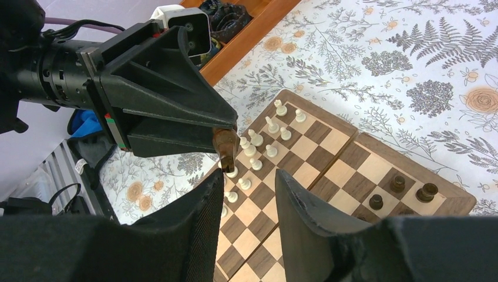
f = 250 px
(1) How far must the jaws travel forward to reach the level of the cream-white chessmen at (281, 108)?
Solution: about 0.221m
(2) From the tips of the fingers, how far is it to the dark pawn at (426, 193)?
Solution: about 0.224m
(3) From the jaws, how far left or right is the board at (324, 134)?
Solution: right by 0.106m
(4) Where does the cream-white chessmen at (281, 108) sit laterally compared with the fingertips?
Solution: right by 0.047m
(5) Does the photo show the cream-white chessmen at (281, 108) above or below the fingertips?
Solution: above
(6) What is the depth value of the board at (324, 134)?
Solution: about 0.366m
